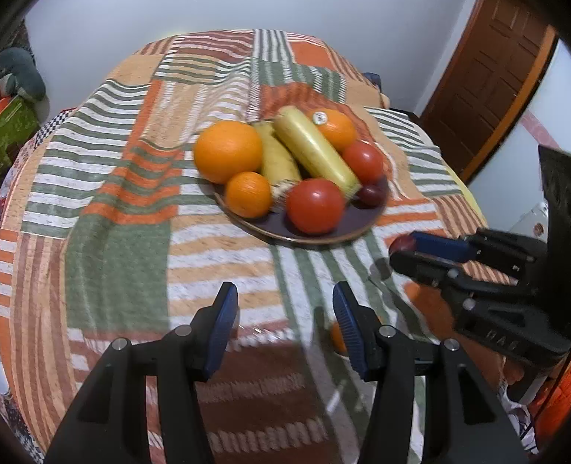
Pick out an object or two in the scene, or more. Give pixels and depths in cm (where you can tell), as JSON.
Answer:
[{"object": "wooden door", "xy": [501, 72]}, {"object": "striped cloth", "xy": [119, 220], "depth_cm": 17.1}]

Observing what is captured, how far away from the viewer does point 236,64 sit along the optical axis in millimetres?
378

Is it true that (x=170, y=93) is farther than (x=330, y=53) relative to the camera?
No

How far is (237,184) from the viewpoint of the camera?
166 millimetres

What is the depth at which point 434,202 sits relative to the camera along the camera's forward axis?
0.258 metres

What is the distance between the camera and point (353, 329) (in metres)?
0.083

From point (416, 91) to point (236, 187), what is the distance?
2.240 metres

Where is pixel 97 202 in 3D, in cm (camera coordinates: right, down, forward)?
(-17.4, -2.7, 15.7)

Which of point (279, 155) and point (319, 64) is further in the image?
point (319, 64)

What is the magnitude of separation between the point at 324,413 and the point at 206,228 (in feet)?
0.536

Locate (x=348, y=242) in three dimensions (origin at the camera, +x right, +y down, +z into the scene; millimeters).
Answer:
(57, 10, 202)

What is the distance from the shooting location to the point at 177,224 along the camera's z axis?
17.9cm

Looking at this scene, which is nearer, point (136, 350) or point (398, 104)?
point (136, 350)

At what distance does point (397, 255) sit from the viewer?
0.142 m

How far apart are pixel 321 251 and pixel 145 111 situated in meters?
0.329

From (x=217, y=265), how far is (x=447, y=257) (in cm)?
17.6

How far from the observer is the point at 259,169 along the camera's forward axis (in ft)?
0.671

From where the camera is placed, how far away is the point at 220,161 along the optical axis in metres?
0.170
